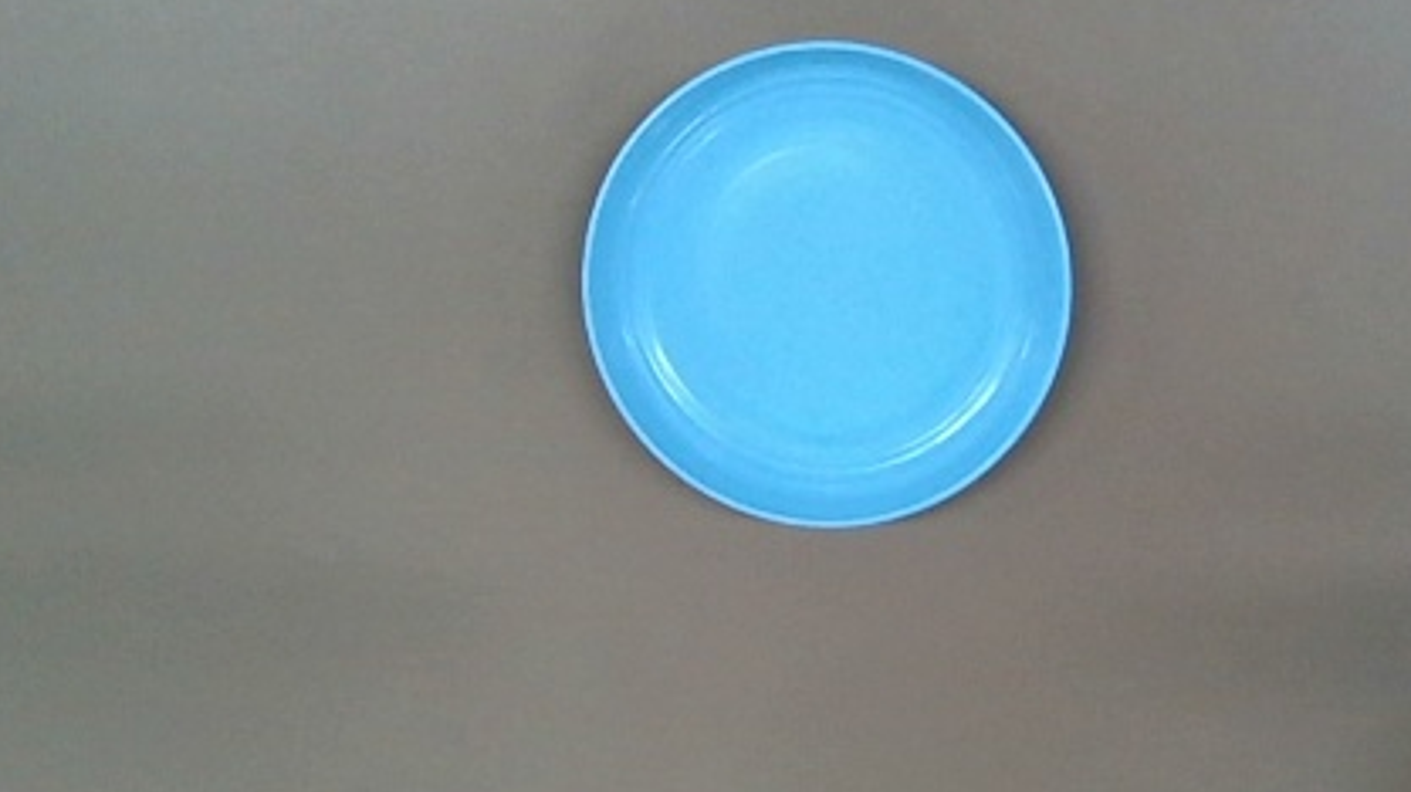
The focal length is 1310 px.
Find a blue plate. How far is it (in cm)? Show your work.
Location: (823, 235)
Edge pixels: (655, 112), (1000, 457)
Apparent size = sqrt((1000 - 655)^2 + (457 - 112)^2) = 488 px
True size: about 20.0 cm
Distance from the camera = focal length * true size / apparent size = 1310 * 20.0 / 488 = 53.7 cm
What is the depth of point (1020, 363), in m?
0.55
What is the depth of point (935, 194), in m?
0.54
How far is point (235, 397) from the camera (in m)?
0.57
